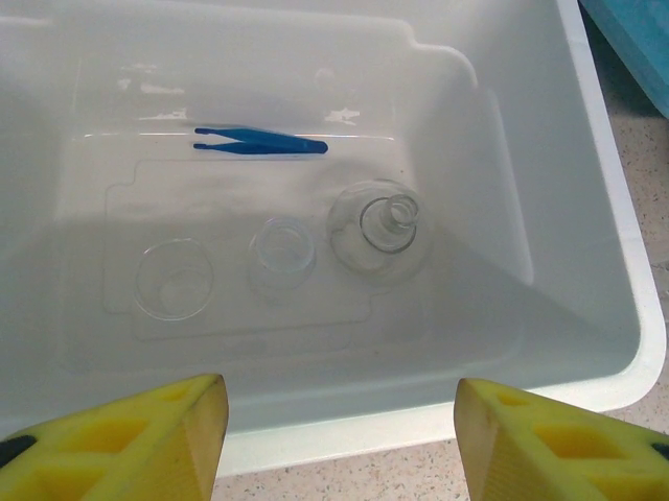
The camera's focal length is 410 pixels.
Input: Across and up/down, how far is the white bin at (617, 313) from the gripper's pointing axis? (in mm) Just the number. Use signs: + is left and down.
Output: [-121, 32]
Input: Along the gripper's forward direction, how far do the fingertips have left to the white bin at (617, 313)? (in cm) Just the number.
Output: 7.9
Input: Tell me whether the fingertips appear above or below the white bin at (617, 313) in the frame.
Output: below
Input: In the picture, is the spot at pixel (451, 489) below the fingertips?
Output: yes
